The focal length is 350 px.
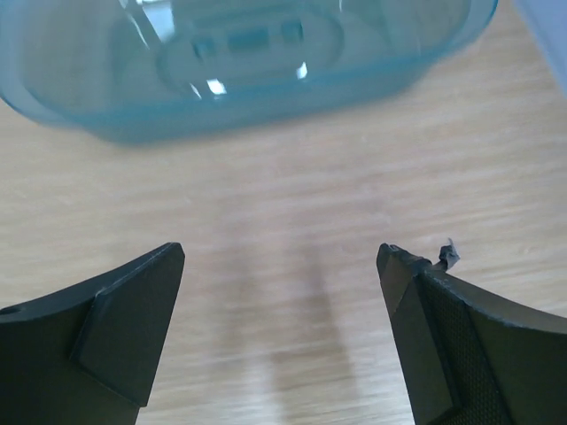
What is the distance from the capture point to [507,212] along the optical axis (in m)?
0.265

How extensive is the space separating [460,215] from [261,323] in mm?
172

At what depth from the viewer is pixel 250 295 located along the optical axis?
25.5 centimetres

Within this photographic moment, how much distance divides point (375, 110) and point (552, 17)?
0.213 metres

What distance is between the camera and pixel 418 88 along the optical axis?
31.4 centimetres

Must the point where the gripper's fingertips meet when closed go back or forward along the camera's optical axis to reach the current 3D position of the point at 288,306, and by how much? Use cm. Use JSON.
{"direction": "forward", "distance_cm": 10.0}

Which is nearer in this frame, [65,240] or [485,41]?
[65,240]

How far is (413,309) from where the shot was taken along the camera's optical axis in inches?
4.47

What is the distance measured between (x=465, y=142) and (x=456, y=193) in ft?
0.164

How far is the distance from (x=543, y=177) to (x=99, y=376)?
0.324 m

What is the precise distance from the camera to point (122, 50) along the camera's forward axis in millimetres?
353

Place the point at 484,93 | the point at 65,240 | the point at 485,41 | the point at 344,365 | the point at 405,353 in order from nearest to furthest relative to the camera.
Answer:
the point at 405,353
the point at 344,365
the point at 65,240
the point at 484,93
the point at 485,41

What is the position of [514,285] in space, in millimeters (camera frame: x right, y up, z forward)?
(164, -52, 245)

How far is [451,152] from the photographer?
0.288 meters

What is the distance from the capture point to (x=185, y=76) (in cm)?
33.4

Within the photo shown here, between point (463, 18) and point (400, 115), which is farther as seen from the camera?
point (400, 115)

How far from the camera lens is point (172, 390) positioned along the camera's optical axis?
0.234m

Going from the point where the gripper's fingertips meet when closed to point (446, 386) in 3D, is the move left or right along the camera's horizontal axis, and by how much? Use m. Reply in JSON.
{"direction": "right", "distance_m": 0.045}

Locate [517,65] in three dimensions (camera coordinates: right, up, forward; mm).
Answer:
(217, 136, 320)

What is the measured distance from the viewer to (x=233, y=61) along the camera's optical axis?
335 millimetres

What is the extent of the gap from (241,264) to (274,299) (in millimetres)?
37

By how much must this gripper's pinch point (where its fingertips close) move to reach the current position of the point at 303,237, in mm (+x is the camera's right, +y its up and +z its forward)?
(17, -2, 119)

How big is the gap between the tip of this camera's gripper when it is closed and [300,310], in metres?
0.113

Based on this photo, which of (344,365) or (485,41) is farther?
(485,41)

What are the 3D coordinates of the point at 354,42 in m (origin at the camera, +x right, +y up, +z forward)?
(0.067, 0.163, 0.331)

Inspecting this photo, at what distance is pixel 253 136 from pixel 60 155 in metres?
0.177

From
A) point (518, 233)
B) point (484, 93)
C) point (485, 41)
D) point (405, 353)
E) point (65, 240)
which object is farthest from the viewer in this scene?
point (485, 41)
